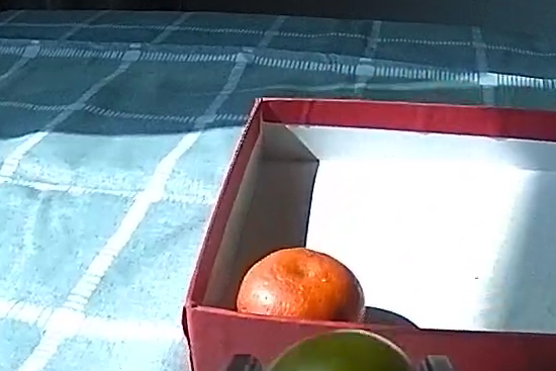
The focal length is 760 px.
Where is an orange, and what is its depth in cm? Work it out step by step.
Position in the image: (288, 284)
Endpoints: (244, 278), (361, 288)
Apparent size = √((361 - 244)² + (288 - 278)²) = 117 px
Physical size ≈ 4.0 cm
Depth = focal length × physical size / apparent size = 760 × 4.0 / 117 = 26.0 cm
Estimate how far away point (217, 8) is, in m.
1.389
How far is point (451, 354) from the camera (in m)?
0.239
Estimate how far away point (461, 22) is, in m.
1.263
